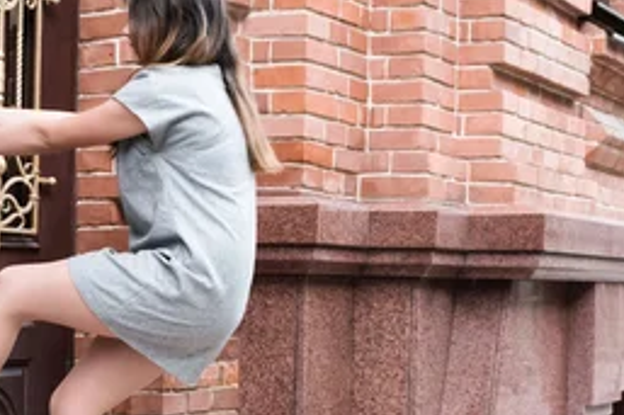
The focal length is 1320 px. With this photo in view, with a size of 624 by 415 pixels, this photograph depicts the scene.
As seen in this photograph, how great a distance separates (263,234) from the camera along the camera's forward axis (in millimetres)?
4697

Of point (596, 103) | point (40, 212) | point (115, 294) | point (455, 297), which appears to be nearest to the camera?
point (115, 294)

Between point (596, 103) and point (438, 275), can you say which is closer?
point (438, 275)

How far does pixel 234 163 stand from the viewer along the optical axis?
342cm

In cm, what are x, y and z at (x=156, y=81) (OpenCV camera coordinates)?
(-39, -32, 335)

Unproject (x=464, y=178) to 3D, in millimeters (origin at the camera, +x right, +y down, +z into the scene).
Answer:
(618, -116, 5546)

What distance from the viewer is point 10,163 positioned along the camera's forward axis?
4.20 m

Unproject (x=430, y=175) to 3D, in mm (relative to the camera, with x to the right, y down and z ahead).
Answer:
(458, -120, 5274)

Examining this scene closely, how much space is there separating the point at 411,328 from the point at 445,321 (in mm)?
205

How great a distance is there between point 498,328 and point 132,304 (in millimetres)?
2090

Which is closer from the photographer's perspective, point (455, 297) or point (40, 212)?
point (40, 212)

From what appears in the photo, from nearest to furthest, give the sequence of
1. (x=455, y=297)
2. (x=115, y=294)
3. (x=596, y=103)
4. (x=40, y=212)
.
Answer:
(x=115, y=294) → (x=40, y=212) → (x=455, y=297) → (x=596, y=103)

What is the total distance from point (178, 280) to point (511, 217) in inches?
73.7

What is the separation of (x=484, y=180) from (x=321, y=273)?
1.05 meters

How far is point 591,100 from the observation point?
22.7ft

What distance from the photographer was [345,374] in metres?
4.99

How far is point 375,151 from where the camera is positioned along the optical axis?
5.32m

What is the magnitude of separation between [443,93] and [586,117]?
151cm

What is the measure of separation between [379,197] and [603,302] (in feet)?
3.67

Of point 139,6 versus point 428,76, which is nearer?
point 139,6

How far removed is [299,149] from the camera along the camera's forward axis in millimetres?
4897

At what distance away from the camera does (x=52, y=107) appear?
4.42 meters

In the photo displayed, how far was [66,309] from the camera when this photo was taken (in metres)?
3.32
